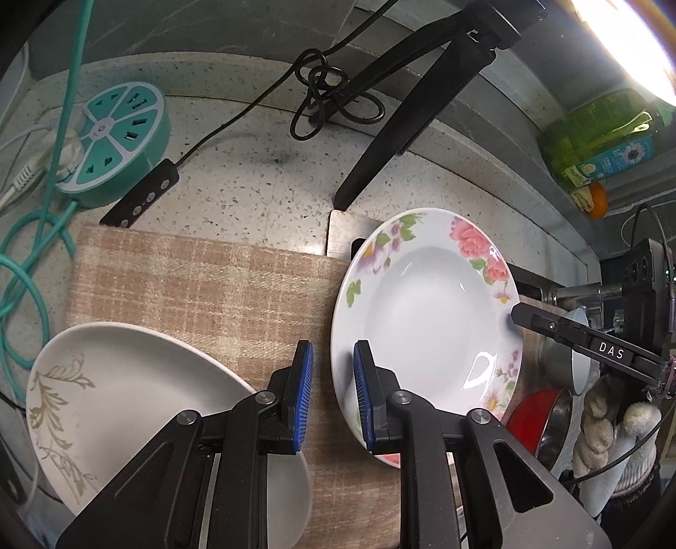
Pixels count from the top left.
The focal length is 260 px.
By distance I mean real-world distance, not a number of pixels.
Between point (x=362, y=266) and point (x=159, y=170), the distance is 15.4 cm.
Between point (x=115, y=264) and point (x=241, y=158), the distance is 12.5 cm.
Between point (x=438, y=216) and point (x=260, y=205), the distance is 12.9 cm.
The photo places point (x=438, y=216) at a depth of 16.5 cm.
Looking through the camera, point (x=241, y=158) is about 18.3 cm away.
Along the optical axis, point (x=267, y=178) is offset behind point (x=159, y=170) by 4.8 cm.
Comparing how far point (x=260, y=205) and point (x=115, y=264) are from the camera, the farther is point (x=260, y=205).
